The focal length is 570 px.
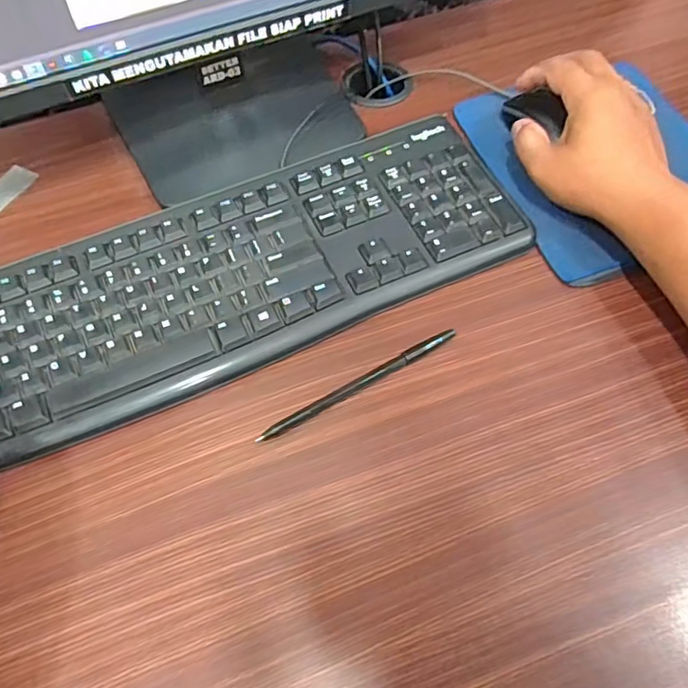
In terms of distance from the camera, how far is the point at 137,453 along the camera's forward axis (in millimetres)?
356

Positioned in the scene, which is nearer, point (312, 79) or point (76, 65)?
point (76, 65)

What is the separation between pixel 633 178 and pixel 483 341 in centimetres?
14.4

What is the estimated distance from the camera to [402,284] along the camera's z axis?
0.407 meters

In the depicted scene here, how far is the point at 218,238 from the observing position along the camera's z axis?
1.385 feet

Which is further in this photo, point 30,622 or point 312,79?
point 312,79

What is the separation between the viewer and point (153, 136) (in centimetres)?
50.4

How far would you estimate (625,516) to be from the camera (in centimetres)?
33.4

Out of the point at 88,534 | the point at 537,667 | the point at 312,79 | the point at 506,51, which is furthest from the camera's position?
the point at 506,51

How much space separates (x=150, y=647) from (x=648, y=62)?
2.420 ft

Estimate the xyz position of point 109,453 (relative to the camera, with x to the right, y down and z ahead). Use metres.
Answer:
(-0.151, 0.071, 0.355)

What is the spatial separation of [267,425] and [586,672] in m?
0.226

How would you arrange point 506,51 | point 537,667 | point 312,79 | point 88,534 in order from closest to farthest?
point 537,667, point 88,534, point 312,79, point 506,51

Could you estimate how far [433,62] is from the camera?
1.923 feet

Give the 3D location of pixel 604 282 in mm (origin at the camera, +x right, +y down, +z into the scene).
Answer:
(188, -42, 422)

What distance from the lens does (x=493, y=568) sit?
317 mm

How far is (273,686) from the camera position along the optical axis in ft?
0.936

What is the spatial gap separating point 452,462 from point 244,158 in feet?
0.997

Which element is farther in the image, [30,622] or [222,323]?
[222,323]

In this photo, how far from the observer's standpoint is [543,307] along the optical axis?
409 millimetres

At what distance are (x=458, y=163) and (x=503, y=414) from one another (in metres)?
0.208

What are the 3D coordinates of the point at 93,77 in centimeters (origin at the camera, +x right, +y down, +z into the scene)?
(-18.1, -19.0, 42.1)

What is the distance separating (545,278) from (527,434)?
0.126 m
